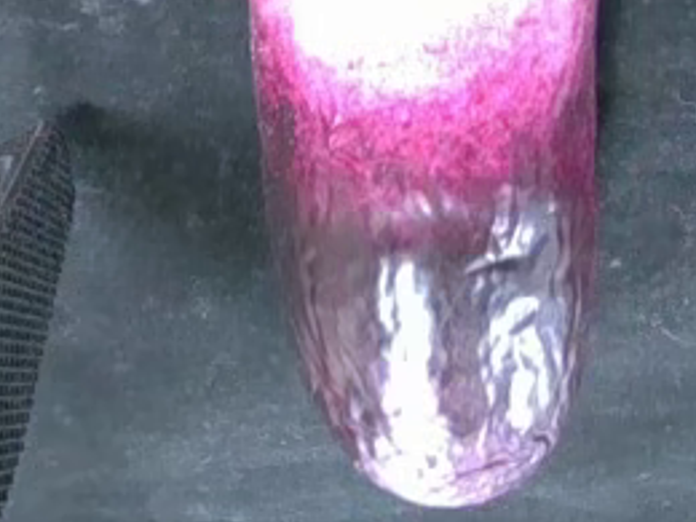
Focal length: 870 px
Measured from the camera, point x=659, y=445 is 8.3 inches away.
Checking point x=338, y=317 against point x=140, y=400, the one with less depth is point x=338, y=317.
The z-distance from the camera to point x=445, y=464 is 4.6 inches.
The depth gap between point x=405, y=108 and the farther point x=44, y=445 is 4.6 inches.
The depth of point x=6, y=169 is 4.2 inches.
